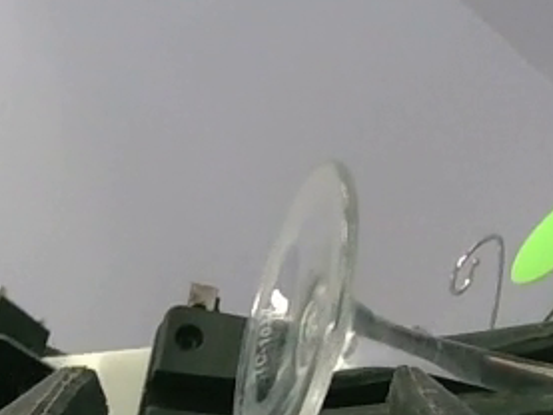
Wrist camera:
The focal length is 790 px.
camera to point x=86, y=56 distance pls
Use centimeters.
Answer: 81.0 centimeters.
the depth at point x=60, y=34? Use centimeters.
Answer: 80.4 centimeters.
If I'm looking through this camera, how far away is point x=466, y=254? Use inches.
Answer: 36.0 inches.
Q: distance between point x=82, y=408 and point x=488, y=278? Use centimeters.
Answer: 85.0 centimeters.
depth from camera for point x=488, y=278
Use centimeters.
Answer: 92.7 centimeters.
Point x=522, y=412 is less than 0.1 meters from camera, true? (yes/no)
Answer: No.
